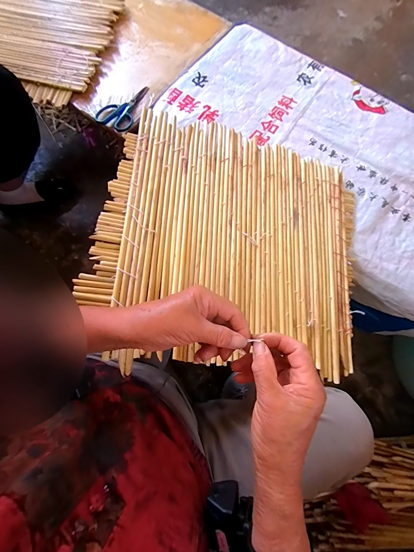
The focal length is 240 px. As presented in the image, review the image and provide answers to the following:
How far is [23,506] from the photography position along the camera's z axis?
151 mm

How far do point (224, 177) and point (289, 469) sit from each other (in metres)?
0.437

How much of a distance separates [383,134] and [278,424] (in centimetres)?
71.3

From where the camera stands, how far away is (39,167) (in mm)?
927

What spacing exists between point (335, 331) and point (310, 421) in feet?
0.916

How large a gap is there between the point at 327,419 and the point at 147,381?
0.265 m

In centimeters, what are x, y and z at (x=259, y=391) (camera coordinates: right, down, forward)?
(4.6, 10.2, 21.5)

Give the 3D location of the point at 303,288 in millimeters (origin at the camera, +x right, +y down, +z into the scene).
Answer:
(177, 22, 447)

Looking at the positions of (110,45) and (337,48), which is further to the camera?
(337,48)

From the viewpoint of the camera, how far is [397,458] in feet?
1.941

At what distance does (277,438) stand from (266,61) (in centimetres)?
83.5

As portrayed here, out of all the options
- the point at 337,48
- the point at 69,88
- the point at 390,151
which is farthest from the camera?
the point at 337,48

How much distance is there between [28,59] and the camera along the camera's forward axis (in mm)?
710

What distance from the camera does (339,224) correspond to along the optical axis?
1.662 feet

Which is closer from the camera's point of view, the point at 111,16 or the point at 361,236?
the point at 361,236

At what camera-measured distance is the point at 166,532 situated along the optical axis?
0.690 feet

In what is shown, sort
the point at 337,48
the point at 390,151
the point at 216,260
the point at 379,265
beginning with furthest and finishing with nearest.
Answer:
the point at 337,48 > the point at 390,151 > the point at 379,265 > the point at 216,260

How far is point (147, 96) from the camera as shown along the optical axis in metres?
0.680

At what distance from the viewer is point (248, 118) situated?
60.8cm

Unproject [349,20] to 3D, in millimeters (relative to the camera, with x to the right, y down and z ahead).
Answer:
(620, -1111, 1063)

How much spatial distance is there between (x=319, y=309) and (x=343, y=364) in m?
0.103

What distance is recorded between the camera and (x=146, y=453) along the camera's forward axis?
26.0cm

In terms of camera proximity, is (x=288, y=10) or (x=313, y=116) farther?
(x=288, y=10)
